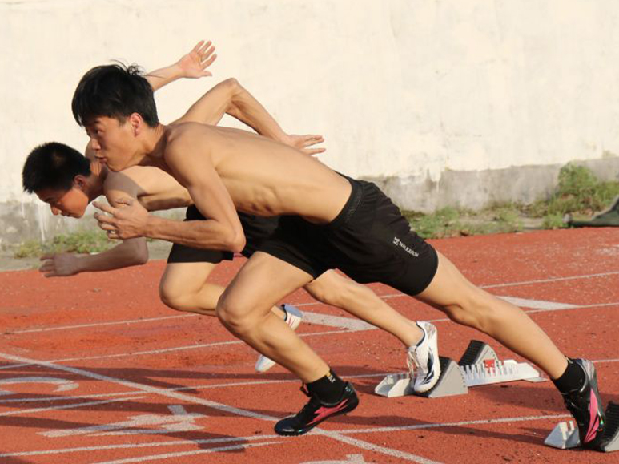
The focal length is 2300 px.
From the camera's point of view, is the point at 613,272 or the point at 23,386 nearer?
the point at 23,386

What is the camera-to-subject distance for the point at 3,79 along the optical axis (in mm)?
27879

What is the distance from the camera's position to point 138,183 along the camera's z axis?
12.5m

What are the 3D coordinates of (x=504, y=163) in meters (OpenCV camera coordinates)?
(2.69, -0.94, 31.79)

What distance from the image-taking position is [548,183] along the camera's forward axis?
32091 mm

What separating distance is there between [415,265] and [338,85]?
66.7 feet

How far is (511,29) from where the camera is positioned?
104 feet

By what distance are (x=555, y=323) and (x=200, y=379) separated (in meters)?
3.59

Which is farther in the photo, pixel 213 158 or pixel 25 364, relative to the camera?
pixel 25 364

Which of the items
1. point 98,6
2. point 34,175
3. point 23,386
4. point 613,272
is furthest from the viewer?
point 98,6

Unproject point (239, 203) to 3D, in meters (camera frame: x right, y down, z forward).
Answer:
(-0.31, -0.12, 10.16)

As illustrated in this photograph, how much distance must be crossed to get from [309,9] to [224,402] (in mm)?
17326

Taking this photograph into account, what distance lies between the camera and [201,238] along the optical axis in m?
9.58

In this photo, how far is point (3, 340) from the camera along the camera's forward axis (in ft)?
59.1

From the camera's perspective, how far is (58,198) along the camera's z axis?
1201 centimetres

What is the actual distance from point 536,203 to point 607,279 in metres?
11.2

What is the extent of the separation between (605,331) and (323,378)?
6.07 meters

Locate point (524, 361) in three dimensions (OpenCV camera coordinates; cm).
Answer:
(139, 84, 1487)

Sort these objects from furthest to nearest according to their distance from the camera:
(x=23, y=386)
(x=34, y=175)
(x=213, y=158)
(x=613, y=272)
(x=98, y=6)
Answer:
1. (x=98, y=6)
2. (x=613, y=272)
3. (x=23, y=386)
4. (x=34, y=175)
5. (x=213, y=158)

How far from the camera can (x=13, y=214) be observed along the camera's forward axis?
28.2 metres

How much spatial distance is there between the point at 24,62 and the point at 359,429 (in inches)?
665

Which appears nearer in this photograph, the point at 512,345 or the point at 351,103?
the point at 512,345

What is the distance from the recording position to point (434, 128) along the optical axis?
31327mm
